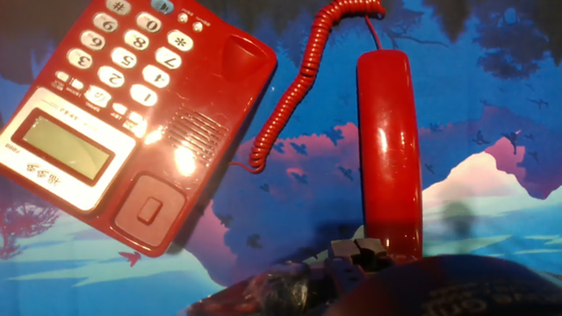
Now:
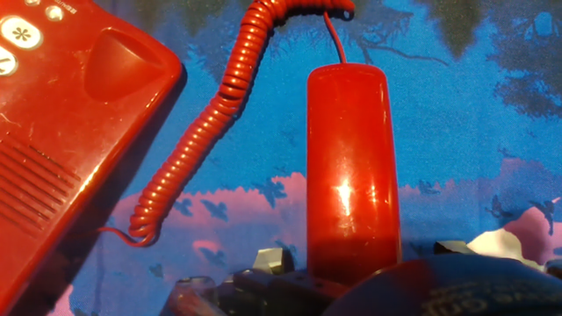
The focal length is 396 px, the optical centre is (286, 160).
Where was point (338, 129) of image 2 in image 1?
[380, 92]
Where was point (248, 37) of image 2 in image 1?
[317, 35]
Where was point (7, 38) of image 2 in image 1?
[173, 44]
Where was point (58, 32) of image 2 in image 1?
[201, 39]
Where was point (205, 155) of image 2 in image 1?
[291, 113]
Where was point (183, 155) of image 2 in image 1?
[279, 114]
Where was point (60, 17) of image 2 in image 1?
[200, 29]
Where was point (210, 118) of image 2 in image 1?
[295, 90]
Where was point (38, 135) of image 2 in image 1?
[199, 105]
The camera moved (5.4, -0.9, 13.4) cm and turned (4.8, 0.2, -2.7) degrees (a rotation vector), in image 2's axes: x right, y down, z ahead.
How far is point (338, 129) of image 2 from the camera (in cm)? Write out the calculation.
Same point in image 1: (380, 92)
Lens distortion: small
Corrected for the turn = (380, 92) rotated by (-4.8, -0.2, 2.7) degrees = (380, 130)
Parallax in x = 380 - 338 = 42 px
Pixels from centre = 380 - 286 = 94 px
Depth = (focal length * move right - pixels from centre * move ahead) / parallax = (396 * 5.4 - 94 * 13.4) / 42 = (2138.4 - 1259.6) / 42 = 878.8 / 42 = 20.9 cm
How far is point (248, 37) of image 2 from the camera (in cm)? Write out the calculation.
Same point in image 1: (317, 35)
Lens distortion: small
Corrected for the turn = (317, 35) rotated by (-4.8, -0.2, 2.7) degrees = (320, 72)
Parallax in x = 320 - 248 = 72 px
Pixels from centre = 320 - 286 = 34 px
Depth = (focal length * move right - pixels from centre * move ahead) / parallax = (396 * 5.4 - 34 * 13.4) / 72 = (2138.4 - 455.6) / 72 = 1682.8 / 72 = 23.4 cm
